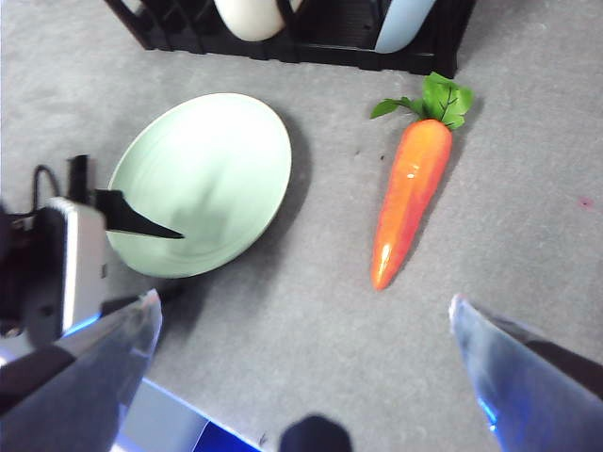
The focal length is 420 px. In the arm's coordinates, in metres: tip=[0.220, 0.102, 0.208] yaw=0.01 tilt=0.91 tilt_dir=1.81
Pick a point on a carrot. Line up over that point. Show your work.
Carrot: at (410, 194)
Going straight down, the gripper lands at: (382, 391)
Error right in the picture ≈ 0.036 m
Error up in the picture ≈ 0.139 m
Picture right, in the arm's axes = (cos(yaw), sin(yaw)) = (cos(0.01), sin(0.01)) = (1.000, 0.010)
Picture up, in the arm's axes = (-sin(yaw), cos(yaw)) = (-0.010, 1.000)
Move = error right * picture right + error up * picture up = 0.036 * (1.000, 0.010) + 0.139 * (-0.010, 1.000) = (0.035, 0.139) m
New position = tip + move = (0.220, 0.102) + (0.035, 0.139) = (0.255, 0.241) m
Distance to move = sqrt(0.035^2 + 0.139^2) = 0.143 m
Already lined up (within 0.02 m)? 0.143 >= 0.02, so no
